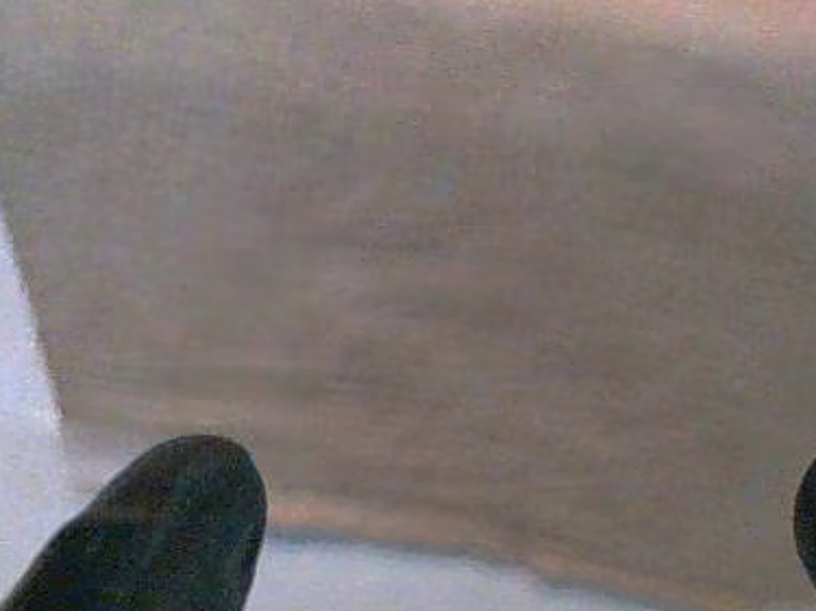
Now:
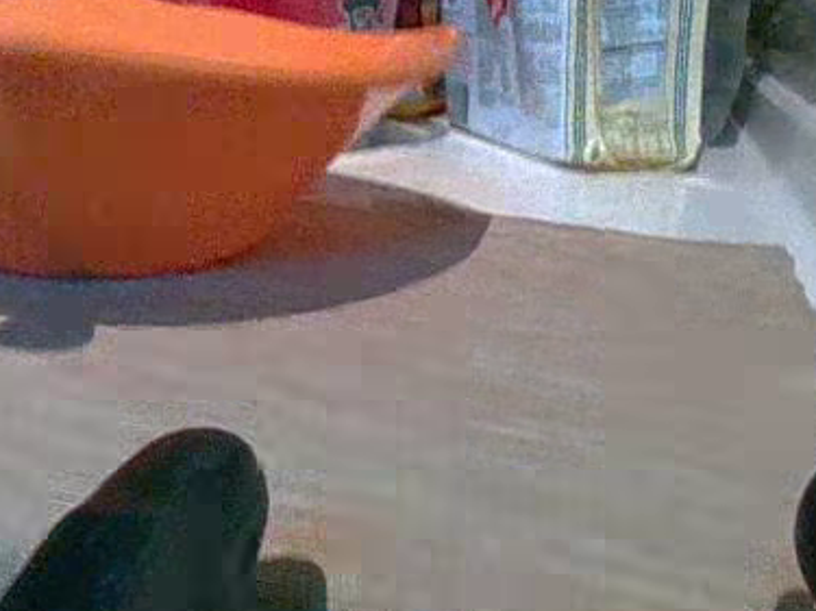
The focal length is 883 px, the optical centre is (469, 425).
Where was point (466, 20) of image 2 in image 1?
out of view
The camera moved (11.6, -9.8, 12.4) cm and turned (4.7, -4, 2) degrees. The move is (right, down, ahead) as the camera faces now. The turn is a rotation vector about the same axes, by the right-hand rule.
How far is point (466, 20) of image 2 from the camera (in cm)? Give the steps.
Same point in image 1: out of view, so can't triangulate
Depth by eye ≈ 46.6 cm
